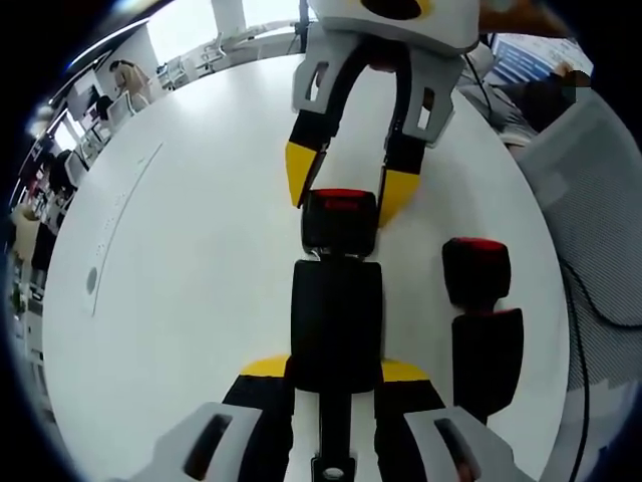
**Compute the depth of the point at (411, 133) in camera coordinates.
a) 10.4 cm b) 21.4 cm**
a)

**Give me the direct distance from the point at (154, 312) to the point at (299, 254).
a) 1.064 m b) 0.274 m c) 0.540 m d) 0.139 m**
d)

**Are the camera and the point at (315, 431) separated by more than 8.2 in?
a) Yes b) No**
b)

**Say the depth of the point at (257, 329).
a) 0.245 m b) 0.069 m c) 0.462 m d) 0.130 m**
d)

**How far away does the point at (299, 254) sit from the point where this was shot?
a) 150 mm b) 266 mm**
a)

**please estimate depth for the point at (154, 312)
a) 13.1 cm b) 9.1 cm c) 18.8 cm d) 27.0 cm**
a)

